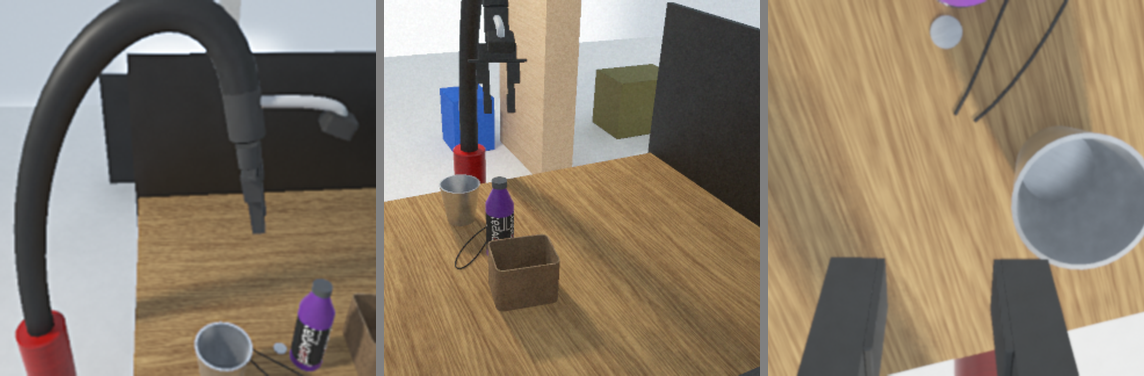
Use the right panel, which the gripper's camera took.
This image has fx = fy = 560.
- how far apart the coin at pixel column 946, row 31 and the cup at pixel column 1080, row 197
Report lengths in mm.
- 159 mm
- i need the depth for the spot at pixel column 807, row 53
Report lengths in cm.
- 40.2 cm
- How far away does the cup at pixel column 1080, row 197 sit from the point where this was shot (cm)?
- 42.7 cm
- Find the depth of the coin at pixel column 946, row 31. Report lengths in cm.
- 39.7 cm
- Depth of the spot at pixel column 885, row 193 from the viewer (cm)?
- 43.5 cm
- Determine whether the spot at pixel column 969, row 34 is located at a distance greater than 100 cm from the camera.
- nope
